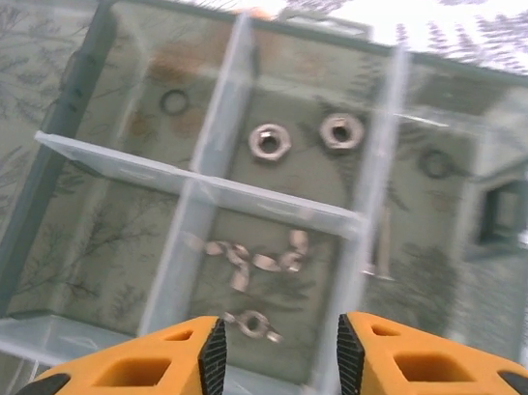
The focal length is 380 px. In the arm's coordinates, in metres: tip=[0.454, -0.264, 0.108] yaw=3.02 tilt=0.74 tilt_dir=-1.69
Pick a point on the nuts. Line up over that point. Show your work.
Nuts: pixel (269, 141)
Spot straight below the gripper: (283, 321)
Error right in the image ≈ -0.005 m
Error up in the image ≈ 0.090 m
Image right, in the arm's axes = (cos(yaw), sin(yaw)) = (cos(3.02), sin(3.02)) = (-0.993, 0.121)
Image up, in the arm's axes = (-sin(yaw), cos(yaw)) = (-0.121, -0.993)
Move = error right * image right + error up * image up = -0.005 * (-0.993, 0.121) + 0.090 * (-0.121, -0.993) = (-0.006, -0.090) m
New position = tip + move = (0.454, -0.264) + (-0.006, -0.090) = (0.448, -0.354) m
Length of the move = sqrt((-0.006)^2 + (-0.090)^2) = 0.090 m
Lined up before the move (within 0.02 m)? 0.090 >= 0.02, so no
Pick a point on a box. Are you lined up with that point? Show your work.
Box: pixel (76, 105)
Spot straight below the gripper: (283, 321)
Error right in the image ≈ -0.088 m
Error up in the image ≈ 0.093 m
Image right, in the arm's axes = (cos(yaw), sin(yaw)) = (cos(3.02), sin(3.02)) = (-0.993, 0.121)
Image up, in the arm's axes = (-sin(yaw), cos(yaw)) = (-0.121, -0.993)
Move = error right * image right + error up * image up = -0.088 * (-0.993, 0.121) + 0.093 * (-0.121, -0.993) = (0.076, -0.103) m
New position = tip + move = (0.454, -0.264) + (0.076, -0.103) = (0.530, -0.367) m
Length of the move = sqrt(0.076^2 + (-0.103)^2) = 0.128 m
Lined up (within 0.02 m)? 0.128 >= 0.02, so no
